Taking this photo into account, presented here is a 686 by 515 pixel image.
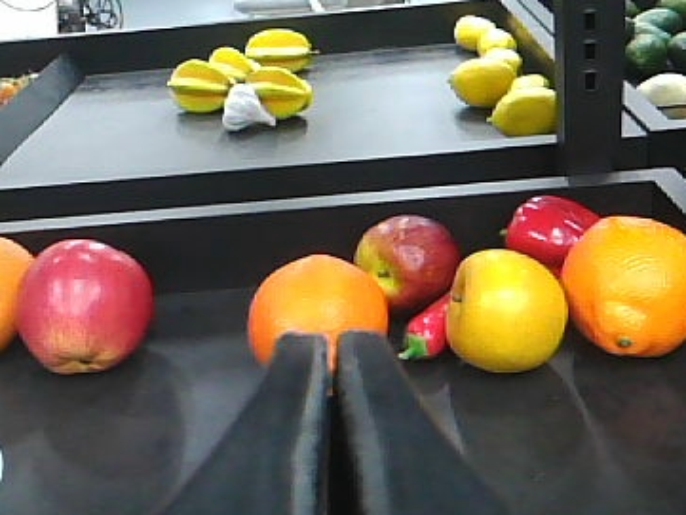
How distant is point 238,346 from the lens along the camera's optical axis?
725 mm

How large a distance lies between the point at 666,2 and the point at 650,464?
3.563 feet

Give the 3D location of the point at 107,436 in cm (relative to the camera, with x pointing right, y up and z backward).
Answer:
(-15.5, -11.6, -63.5)

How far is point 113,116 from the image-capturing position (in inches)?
52.30

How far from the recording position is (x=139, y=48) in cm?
154.6

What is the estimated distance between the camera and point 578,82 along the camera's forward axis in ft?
2.551

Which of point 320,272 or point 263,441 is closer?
point 263,441

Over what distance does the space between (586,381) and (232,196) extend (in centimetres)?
39.2

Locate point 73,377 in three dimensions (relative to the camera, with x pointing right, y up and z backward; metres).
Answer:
(-0.198, -0.087, -0.705)

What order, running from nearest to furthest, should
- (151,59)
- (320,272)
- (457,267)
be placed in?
(320,272) < (457,267) < (151,59)

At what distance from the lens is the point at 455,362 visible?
2.215ft

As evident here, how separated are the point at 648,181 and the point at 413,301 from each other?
228 millimetres

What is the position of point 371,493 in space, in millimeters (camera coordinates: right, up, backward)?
(2, -20, -83)

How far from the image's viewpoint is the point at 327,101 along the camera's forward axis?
1297 mm

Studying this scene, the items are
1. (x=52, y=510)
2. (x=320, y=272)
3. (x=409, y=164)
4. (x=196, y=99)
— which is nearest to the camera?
(x=52, y=510)

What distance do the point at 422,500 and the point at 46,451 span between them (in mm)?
588

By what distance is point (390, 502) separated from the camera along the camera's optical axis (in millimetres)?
81

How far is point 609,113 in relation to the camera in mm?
788

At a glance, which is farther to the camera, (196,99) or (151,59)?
(151,59)

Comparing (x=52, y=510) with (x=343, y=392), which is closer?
(x=343, y=392)

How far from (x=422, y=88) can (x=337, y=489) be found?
48.93 inches

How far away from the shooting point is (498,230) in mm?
793

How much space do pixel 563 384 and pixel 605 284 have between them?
0.238ft
